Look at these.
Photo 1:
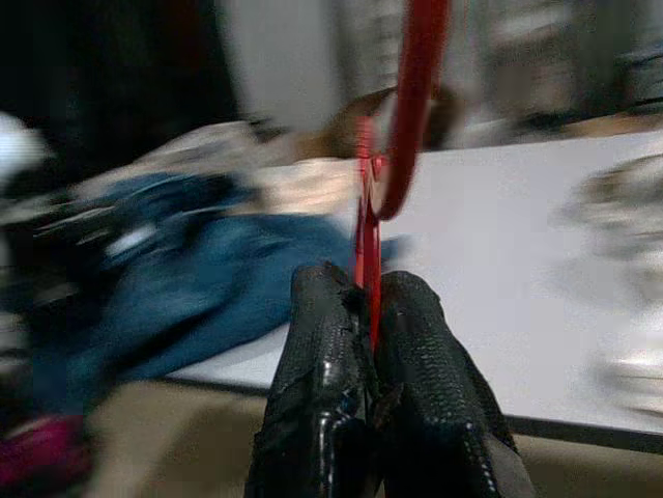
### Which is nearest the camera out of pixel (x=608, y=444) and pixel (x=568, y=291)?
pixel (x=608, y=444)

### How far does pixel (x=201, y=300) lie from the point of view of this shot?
about 13.6 inches

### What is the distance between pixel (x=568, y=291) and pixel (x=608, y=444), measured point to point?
about 5.9 inches

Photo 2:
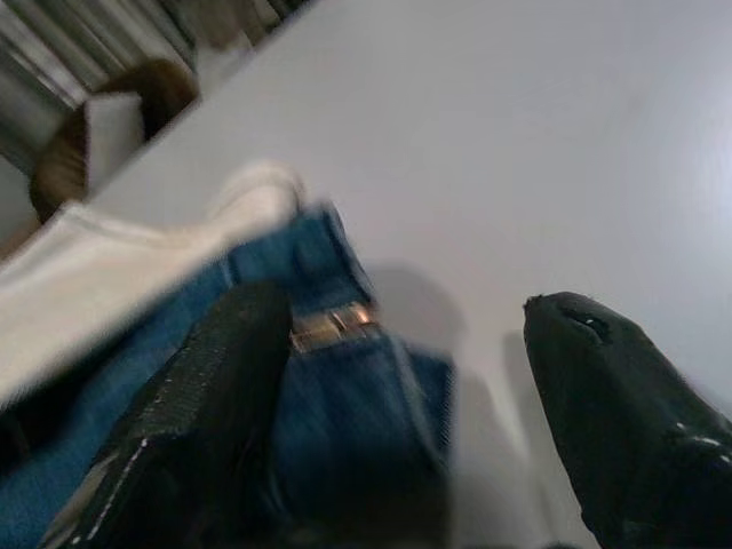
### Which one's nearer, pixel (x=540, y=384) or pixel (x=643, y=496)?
pixel (x=643, y=496)

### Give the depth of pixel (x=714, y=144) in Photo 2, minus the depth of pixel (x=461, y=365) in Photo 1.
2.3 inches

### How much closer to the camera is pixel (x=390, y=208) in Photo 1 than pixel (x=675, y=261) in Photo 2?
1.4 inches

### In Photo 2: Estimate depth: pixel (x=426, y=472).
about 3.3 inches

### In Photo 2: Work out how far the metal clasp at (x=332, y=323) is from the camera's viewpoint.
about 4.3 inches

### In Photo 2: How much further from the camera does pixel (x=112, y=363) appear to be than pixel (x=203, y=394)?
about 2.4 inches

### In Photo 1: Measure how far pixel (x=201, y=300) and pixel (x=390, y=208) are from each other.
about 12.0 inches

